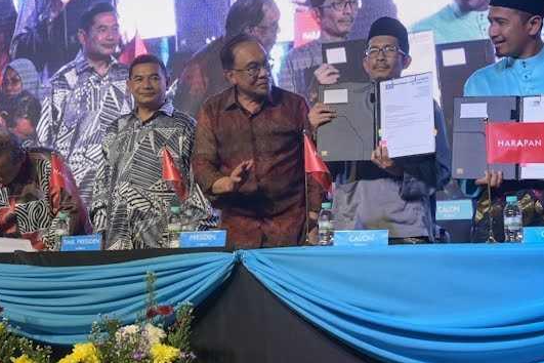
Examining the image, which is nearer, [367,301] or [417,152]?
[367,301]

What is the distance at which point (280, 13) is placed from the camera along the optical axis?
5.37 meters

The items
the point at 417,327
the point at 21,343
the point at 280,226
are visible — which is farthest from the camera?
the point at 280,226

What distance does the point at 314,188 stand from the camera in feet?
16.0

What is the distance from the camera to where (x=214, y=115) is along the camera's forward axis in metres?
5.12

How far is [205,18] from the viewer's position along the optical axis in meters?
5.59

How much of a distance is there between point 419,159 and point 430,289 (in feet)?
6.25

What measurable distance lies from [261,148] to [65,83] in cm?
175

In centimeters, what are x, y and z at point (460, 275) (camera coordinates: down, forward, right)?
(28, 261, 56)

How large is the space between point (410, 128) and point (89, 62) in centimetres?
277

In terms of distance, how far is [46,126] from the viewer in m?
5.90

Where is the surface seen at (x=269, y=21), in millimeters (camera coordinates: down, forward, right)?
(-1028, 5384, -15)

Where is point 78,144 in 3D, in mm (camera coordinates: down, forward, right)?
(-258, 5764, -1334)

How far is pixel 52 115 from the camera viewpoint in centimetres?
589

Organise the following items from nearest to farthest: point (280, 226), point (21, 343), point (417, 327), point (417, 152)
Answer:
point (417, 327) → point (21, 343) → point (417, 152) → point (280, 226)

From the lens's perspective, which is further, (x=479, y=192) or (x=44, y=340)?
(x=479, y=192)

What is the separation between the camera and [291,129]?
498cm

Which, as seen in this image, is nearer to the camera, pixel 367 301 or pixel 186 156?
pixel 367 301

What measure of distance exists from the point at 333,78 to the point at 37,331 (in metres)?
2.43

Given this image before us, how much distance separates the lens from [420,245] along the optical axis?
2673 mm

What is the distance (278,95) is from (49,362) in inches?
95.5

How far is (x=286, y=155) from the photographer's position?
4.93 m

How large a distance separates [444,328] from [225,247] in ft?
2.87
